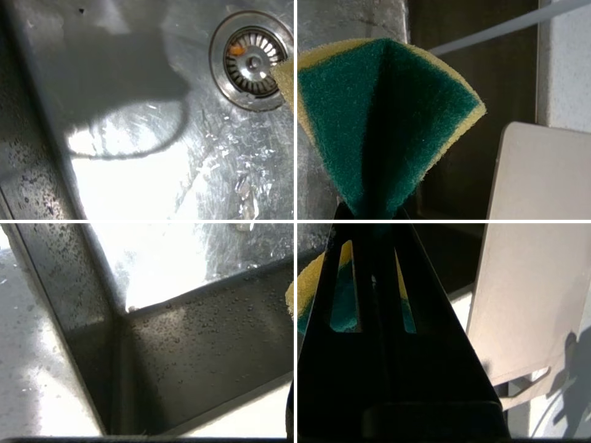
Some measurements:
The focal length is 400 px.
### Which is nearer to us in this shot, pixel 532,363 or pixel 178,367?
Closer: pixel 178,367

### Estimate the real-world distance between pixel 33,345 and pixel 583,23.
Roughly 58.7 cm in a straight line.

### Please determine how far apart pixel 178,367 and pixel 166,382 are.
That's roughly 2.1 cm.

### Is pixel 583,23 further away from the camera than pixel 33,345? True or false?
true

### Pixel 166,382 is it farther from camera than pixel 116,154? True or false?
false

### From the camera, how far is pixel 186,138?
Somewhere near 48.7 cm.

